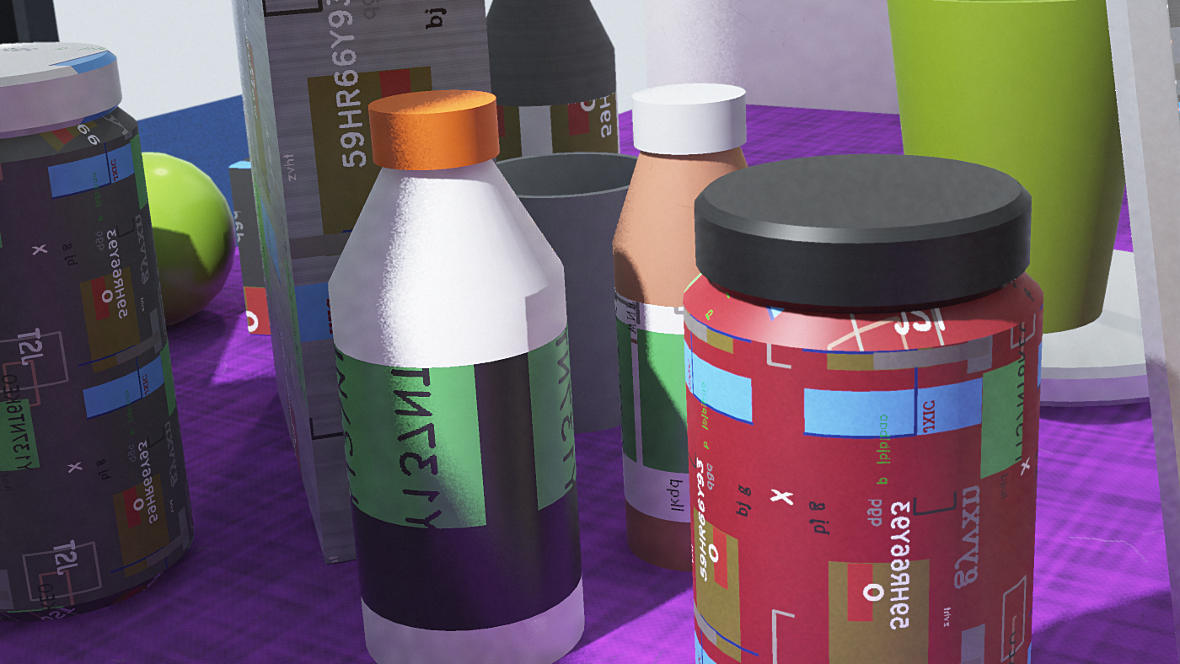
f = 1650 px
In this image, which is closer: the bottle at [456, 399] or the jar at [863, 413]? Closer: the jar
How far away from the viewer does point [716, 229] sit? Approximately 11.4 inches.
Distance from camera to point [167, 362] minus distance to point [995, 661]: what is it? That's about 6.2 inches.
